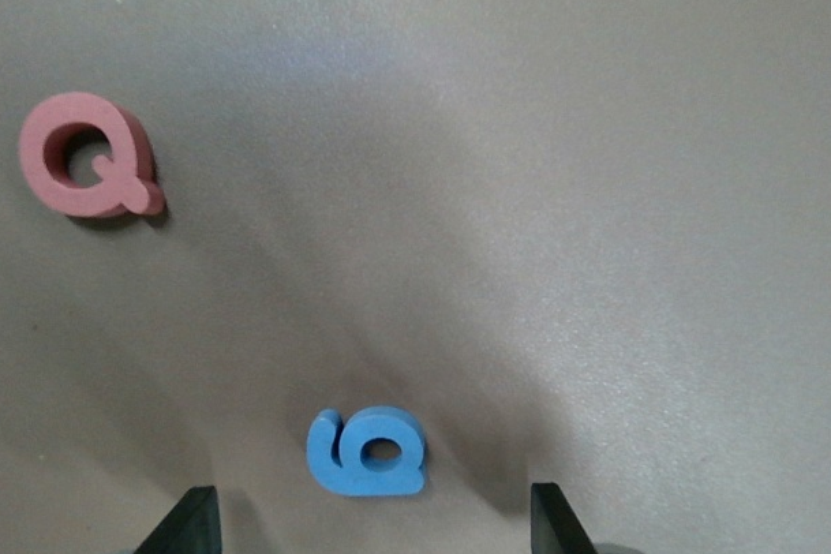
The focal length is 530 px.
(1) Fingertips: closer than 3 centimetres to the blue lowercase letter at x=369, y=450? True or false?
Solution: True.
